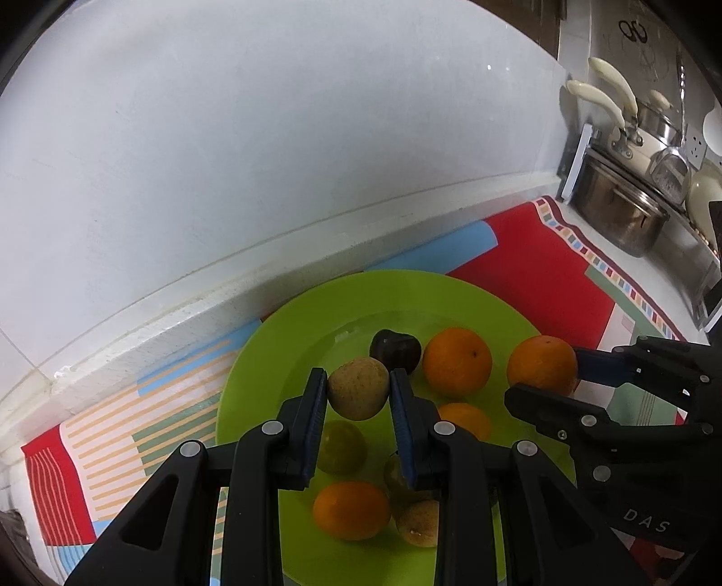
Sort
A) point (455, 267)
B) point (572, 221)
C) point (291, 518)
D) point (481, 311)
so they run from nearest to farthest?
point (291, 518)
point (481, 311)
point (455, 267)
point (572, 221)

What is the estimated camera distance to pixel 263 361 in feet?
0.521

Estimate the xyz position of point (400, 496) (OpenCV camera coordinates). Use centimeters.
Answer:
(2.0, 9.0, 10.7)

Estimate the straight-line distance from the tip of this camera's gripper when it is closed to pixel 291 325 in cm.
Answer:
6.6

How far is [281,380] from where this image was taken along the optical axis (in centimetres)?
15.6

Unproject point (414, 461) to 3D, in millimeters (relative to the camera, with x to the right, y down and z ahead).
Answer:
(16, 44, 68)

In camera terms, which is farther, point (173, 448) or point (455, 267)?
point (455, 267)

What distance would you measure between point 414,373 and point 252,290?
0.380 ft

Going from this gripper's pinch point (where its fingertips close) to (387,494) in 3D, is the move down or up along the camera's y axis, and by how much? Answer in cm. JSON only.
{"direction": "down", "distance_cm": 6.1}

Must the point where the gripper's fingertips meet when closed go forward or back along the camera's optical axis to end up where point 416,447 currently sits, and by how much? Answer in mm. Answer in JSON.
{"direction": "back", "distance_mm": 59}

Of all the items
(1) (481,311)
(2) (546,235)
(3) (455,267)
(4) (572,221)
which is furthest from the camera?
(4) (572,221)

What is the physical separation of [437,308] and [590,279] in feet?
0.762

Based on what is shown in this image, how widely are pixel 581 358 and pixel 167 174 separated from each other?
0.239 meters

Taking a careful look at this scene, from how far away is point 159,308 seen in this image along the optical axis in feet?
0.470

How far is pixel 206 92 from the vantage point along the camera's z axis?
0.087 meters

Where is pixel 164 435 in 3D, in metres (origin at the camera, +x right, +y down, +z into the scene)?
(-0.126, 0.085, 0.133)

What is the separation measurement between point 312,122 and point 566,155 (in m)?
0.501

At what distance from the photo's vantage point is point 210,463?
0.063 metres

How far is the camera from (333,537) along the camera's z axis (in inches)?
3.89

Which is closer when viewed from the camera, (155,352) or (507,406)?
(507,406)

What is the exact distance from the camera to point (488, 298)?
19.2cm

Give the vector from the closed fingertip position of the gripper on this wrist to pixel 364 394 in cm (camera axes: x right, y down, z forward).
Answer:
(0.3, 0.0, -2.6)

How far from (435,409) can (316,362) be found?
98mm

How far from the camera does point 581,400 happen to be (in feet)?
0.502

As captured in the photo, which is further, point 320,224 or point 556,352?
point 320,224

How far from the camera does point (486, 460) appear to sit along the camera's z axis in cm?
6.6

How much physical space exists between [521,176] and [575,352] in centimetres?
28.9
